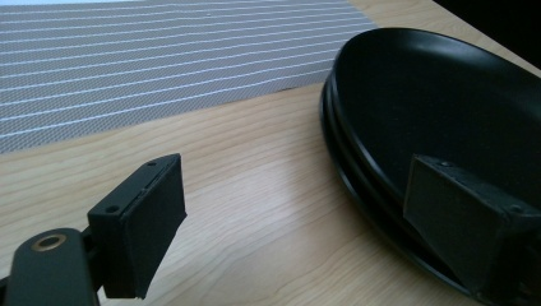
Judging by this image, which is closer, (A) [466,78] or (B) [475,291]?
(B) [475,291]

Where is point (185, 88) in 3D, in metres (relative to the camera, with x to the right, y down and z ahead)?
(-0.062, -0.047, 0.202)

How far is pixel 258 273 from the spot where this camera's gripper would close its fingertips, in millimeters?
59

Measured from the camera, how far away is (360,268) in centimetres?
15.0

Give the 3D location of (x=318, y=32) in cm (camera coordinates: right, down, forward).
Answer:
(5.1, -12.8, 29.3)

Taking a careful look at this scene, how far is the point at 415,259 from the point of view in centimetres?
12.6

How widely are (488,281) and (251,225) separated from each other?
0.107m

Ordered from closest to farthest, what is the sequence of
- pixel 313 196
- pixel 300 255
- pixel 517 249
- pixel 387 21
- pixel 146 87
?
pixel 517 249
pixel 300 255
pixel 313 196
pixel 146 87
pixel 387 21

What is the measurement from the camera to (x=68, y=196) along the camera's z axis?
139 mm

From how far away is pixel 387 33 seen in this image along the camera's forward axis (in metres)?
0.223

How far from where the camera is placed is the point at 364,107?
197 millimetres

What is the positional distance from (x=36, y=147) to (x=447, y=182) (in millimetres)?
193

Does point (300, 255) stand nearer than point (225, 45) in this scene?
Yes

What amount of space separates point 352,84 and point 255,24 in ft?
0.433

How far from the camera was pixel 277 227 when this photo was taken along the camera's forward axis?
0.505 feet

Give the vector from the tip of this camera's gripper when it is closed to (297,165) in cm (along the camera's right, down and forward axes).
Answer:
(0.8, 0.0, 6.9)

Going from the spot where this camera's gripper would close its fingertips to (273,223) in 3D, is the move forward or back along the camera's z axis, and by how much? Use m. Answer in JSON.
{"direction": "forward", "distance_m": 0.041}

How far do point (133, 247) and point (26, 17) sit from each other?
0.246 meters

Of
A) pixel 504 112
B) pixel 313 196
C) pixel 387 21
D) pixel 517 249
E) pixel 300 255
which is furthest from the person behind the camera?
pixel 387 21

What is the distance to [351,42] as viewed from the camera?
19.6 cm

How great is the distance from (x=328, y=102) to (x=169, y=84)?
4.53 inches

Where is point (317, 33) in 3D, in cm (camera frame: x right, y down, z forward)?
(4.9, -12.6, 29.1)

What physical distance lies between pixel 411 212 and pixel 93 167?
156mm

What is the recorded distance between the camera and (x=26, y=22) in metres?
0.207

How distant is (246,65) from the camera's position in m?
0.233

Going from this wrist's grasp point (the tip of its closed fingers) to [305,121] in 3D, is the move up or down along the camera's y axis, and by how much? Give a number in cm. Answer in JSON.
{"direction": "up", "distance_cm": 3.1}

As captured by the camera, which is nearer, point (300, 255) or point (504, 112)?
point (300, 255)
